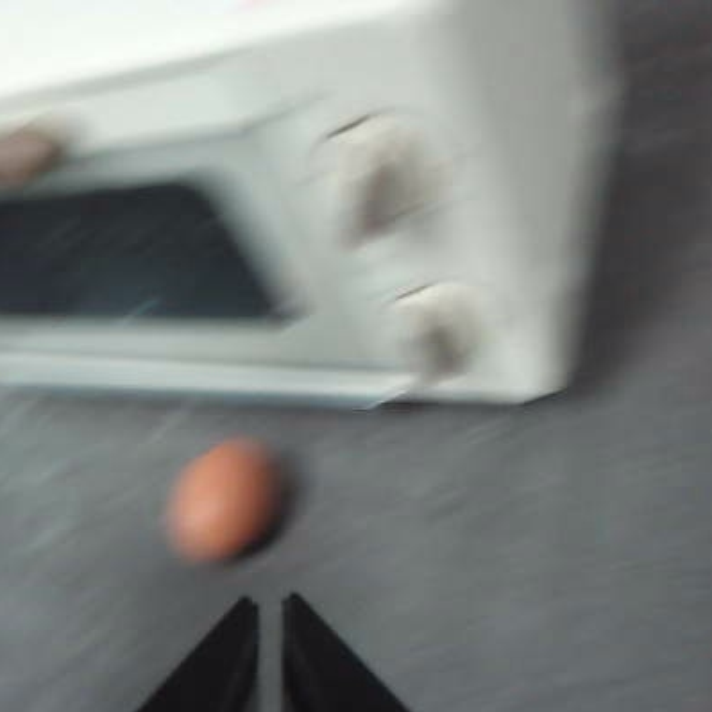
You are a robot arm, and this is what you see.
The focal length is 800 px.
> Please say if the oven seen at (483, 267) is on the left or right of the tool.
right
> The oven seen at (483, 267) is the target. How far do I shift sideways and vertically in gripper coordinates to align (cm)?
right 7.6 cm, up 2.2 cm
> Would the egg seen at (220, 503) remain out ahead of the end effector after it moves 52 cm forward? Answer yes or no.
no
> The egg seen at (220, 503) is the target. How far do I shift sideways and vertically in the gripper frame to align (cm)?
left 2.1 cm, down 8.9 cm
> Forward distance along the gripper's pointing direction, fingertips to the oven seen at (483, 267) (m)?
0.180 m
